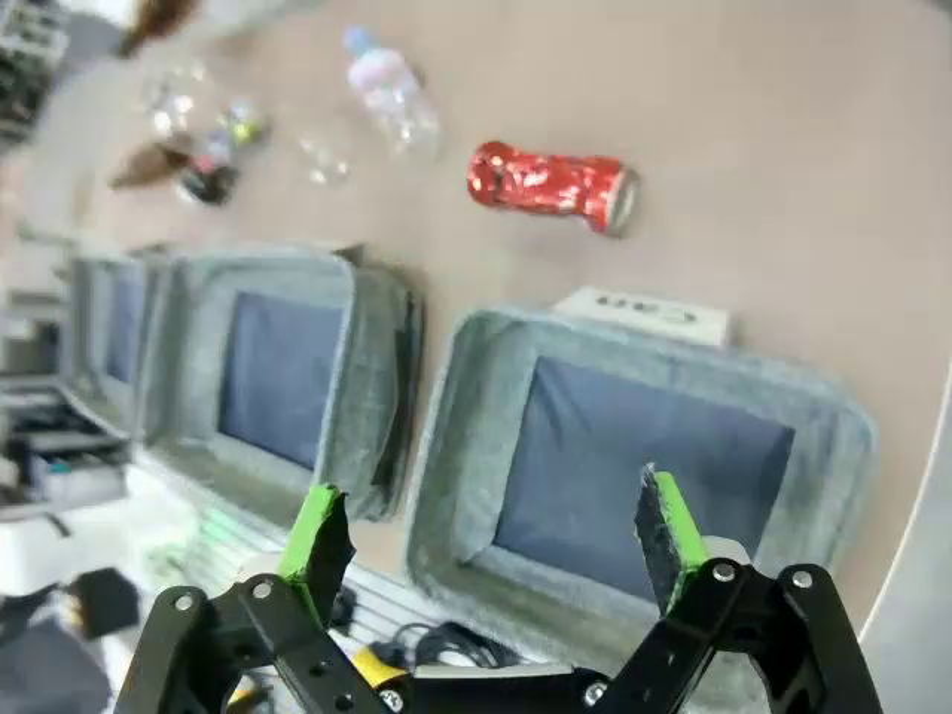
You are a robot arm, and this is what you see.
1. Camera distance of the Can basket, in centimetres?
~41.2 centimeters.
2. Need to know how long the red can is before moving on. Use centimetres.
~12.7 centimeters.
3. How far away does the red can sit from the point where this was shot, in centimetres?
~37.0 centimeters.
